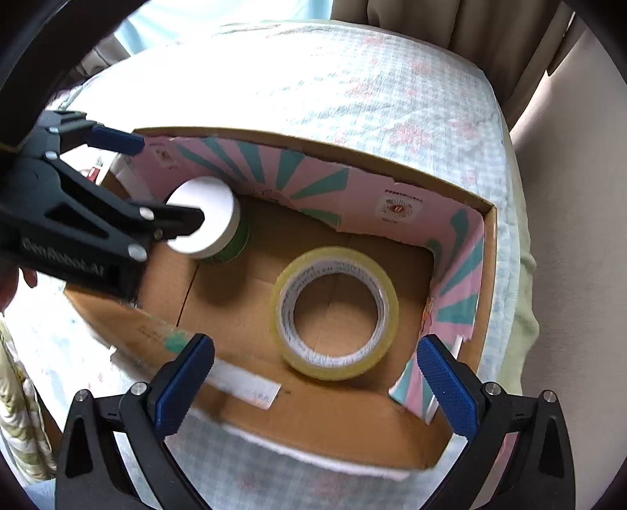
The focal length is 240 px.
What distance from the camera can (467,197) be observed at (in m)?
0.123

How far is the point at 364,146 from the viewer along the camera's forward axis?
24.5cm

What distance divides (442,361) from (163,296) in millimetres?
251

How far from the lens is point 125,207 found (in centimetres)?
7.2

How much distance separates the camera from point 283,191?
19.4cm

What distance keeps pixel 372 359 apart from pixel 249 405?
0.087 m

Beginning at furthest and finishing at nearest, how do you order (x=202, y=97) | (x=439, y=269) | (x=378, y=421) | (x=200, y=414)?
(x=202, y=97), (x=439, y=269), (x=378, y=421), (x=200, y=414)

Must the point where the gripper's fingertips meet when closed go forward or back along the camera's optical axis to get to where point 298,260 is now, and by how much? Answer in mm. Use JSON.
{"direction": "forward", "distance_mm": 48}

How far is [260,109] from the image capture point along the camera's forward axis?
0.268 metres

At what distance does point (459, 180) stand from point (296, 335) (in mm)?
244

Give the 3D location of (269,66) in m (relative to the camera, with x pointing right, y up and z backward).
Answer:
(-0.075, 0.342, -0.295)

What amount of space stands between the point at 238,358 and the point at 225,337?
0.135ft

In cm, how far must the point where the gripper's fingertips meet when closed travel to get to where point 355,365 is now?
5.0

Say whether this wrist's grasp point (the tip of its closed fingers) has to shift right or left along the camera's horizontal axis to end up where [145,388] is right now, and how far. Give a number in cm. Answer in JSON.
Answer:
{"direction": "left", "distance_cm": 6.2}

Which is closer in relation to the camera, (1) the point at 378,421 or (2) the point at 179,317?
(1) the point at 378,421

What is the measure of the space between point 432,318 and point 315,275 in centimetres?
10.0

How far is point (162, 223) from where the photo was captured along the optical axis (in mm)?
92

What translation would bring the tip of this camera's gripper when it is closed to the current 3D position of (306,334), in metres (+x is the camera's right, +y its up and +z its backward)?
(-0.008, -0.020, -0.076)

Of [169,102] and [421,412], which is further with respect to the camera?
[169,102]

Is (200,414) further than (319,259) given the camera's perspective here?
No

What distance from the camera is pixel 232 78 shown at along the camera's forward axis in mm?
293

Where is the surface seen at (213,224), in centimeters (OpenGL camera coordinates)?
(-7.9, 3.4, -17.5)

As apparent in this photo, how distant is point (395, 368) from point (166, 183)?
29.9 cm

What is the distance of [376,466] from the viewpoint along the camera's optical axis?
94 mm

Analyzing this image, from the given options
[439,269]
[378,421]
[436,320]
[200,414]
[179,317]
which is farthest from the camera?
[179,317]

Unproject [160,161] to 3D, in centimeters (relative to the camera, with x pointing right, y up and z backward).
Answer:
(-16.2, 11.3, -19.8)

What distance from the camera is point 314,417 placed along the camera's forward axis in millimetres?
127
